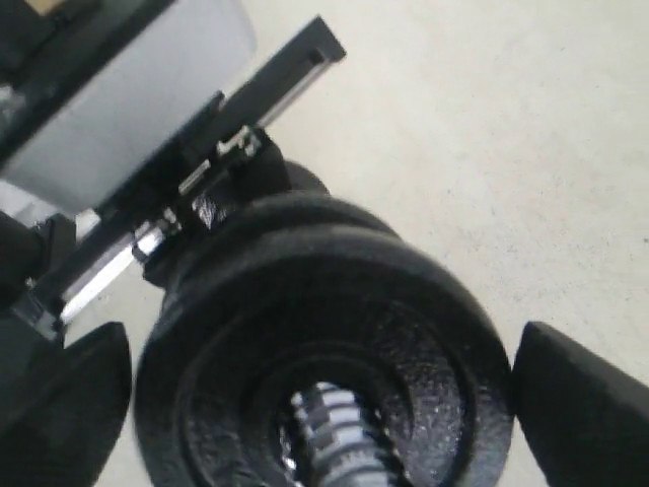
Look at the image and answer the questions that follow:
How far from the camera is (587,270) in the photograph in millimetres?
275

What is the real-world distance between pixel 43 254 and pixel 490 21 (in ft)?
1.421

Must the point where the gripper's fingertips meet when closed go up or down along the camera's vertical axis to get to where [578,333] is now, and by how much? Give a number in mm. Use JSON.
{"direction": "down", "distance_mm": 25}

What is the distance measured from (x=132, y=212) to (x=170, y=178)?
1.9 cm

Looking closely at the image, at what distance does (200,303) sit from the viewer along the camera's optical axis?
94mm

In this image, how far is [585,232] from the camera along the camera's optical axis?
0.287 metres

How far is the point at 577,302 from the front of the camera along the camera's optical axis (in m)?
0.268

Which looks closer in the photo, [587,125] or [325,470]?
[325,470]

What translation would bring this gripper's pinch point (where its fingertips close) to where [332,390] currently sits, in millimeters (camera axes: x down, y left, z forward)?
(1, -2, -23)

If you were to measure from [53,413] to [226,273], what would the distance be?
37 millimetres

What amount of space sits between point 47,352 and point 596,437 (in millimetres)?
436

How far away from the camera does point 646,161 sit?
0.295m

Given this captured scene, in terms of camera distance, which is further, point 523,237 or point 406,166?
point 406,166

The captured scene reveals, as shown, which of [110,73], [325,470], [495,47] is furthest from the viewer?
[495,47]

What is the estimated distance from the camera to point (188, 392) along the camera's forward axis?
0.097 meters

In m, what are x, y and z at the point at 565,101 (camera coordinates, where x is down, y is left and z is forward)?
(-0.083, -0.165, 0.344)

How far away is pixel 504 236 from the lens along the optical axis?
30.7 cm

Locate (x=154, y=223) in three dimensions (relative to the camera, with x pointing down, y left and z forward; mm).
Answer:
(0, 63, 187)

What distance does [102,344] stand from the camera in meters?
0.104

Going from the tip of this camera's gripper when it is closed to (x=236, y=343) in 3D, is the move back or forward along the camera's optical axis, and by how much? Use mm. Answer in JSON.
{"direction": "back", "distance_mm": 25}

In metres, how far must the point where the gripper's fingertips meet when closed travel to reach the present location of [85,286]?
0.111

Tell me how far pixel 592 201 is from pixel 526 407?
0.226 m

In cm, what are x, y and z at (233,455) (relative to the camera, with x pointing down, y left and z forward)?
(4.7, 1.8, 10.1)

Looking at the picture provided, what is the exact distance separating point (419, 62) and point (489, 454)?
375 millimetres

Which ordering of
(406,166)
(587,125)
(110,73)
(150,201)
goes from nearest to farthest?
(110,73)
(150,201)
(587,125)
(406,166)

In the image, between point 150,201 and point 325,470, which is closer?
point 325,470

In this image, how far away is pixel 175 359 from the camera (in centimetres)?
9.5
